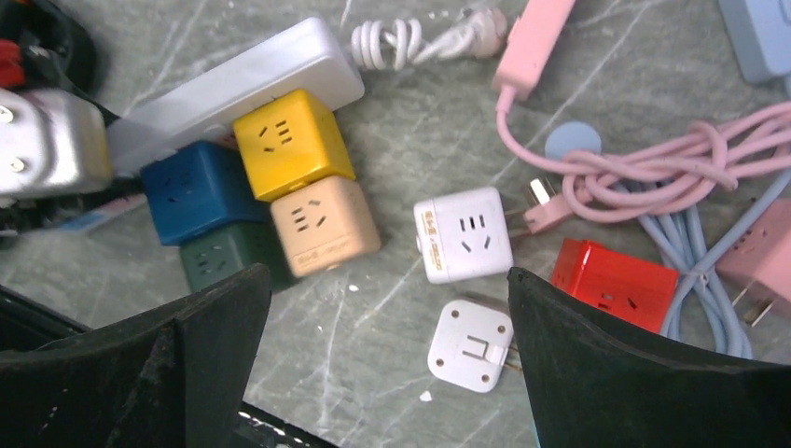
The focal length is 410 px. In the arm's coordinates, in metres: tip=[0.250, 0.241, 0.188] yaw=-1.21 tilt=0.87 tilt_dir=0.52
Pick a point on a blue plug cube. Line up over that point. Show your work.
Blue plug cube: pixel (199, 191)
Spot straight below the gripper: (429, 248)
Gap right in the image ≈ -0.160 m
Gap up in the image ≈ 0.039 m
Image right, in the arm's axes = (cos(yaw), sin(yaw)) = (cos(-1.21), sin(-1.21)) = (0.353, -0.936)
Image up, in the arm's axes = (-sin(yaw), cos(yaw)) = (0.936, 0.353)
Move = gap right * image right + gap up * image up = -0.160 * (0.353, -0.936) + 0.039 * (0.936, 0.353) = (-0.020, 0.164) m
New position = tip + move = (0.250, 0.241) + (-0.020, 0.164) = (0.230, 0.405) m
Length of the move = sqrt((-0.020)^2 + 0.164^2) = 0.165 m
Lined up already (within 0.02 m)? 0.165 >= 0.02, so no
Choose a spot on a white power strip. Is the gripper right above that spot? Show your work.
White power strip: pixel (298, 61)
Spot straight below the gripper: (429, 248)
Gap right in the image ≈ -0.082 m
Gap up in the image ≈ 0.121 m
Image right, in the arm's axes = (cos(yaw), sin(yaw)) = (cos(-1.21), sin(-1.21)) = (0.353, -0.936)
Image up, in the arm's axes = (-sin(yaw), cos(yaw)) = (0.936, 0.353)
Move = gap right * image right + gap up * image up = -0.082 * (0.353, -0.936) + 0.121 * (0.936, 0.353) = (0.084, 0.119) m
New position = tip + move = (0.250, 0.241) + (0.084, 0.119) = (0.334, 0.360) m
Length of the move = sqrt(0.084^2 + 0.119^2) = 0.146 m
Lined up (within 0.02 m)? 0.146 >= 0.02, so no
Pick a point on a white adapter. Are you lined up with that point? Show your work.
White adapter: pixel (460, 219)
Spot straight below the gripper: (429, 248)
Gap right in the image ≈ 0.020 m
Gap up in the image ≈ 0.019 m
Image right, in the arm's axes = (cos(yaw), sin(yaw)) = (cos(-1.21), sin(-1.21)) = (0.353, -0.936)
Image up, in the arm's axes = (-sin(yaw), cos(yaw)) = (0.936, 0.353)
Move = gap right * image right + gap up * image up = 0.020 * (0.353, -0.936) + 0.019 * (0.936, 0.353) = (0.025, -0.012) m
New position = tip + move = (0.250, 0.241) + (0.025, -0.012) = (0.275, 0.229) m
Length of the move = sqrt(0.025^2 + (-0.012)^2) = 0.028 m
Lined up (within 0.02 m)? 0.028 >= 0.02, so no
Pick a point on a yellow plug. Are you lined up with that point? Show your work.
Yellow plug: pixel (292, 147)
Spot straight below the gripper: (429, 248)
Gap right in the image ≈ -0.091 m
Gap up in the image ≈ 0.067 m
Image right, in the arm's axes = (cos(yaw), sin(yaw)) = (cos(-1.21), sin(-1.21)) = (0.353, -0.936)
Image up, in the arm's axes = (-sin(yaw), cos(yaw)) = (0.936, 0.353)
Move = gap right * image right + gap up * image up = -0.091 * (0.353, -0.936) + 0.067 * (0.936, 0.353) = (0.031, 0.109) m
New position = tip + move = (0.250, 0.241) + (0.031, 0.109) = (0.281, 0.350) m
Length of the move = sqrt(0.031^2 + 0.109^2) = 0.113 m
Lined up (within 0.02 m)? 0.113 >= 0.02, so no
